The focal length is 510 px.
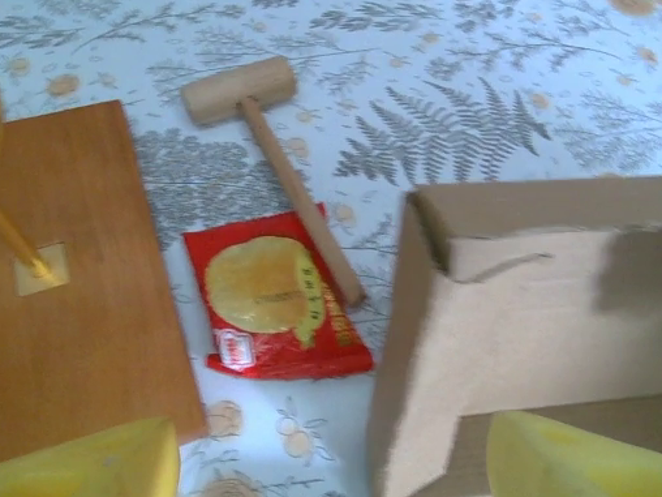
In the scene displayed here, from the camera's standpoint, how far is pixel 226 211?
0.304 metres

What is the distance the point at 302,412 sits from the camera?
0.252 metres

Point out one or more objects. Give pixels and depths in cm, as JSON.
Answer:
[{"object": "red packet", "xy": [282, 307], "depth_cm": 25.5}, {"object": "mallet", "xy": [256, 111], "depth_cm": 32.1}, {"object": "wooden board", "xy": [34, 279], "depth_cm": 25.4}]

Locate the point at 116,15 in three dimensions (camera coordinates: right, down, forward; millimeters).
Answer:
(-162, -177, 381)

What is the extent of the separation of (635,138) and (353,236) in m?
0.224

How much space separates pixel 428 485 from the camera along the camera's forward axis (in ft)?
0.773

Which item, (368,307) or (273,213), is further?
(273,213)

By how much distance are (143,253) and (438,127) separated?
212mm

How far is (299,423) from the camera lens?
0.249 meters

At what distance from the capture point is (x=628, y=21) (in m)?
0.429

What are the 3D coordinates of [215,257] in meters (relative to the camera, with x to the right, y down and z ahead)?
(-0.061, 0.005, 0.270)

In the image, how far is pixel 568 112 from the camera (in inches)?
14.59

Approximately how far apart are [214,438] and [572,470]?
20.5 cm

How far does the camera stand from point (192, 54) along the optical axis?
0.367 metres

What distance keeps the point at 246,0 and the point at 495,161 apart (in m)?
0.232

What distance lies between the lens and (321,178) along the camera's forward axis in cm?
32.3

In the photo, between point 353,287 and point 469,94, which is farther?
point 469,94
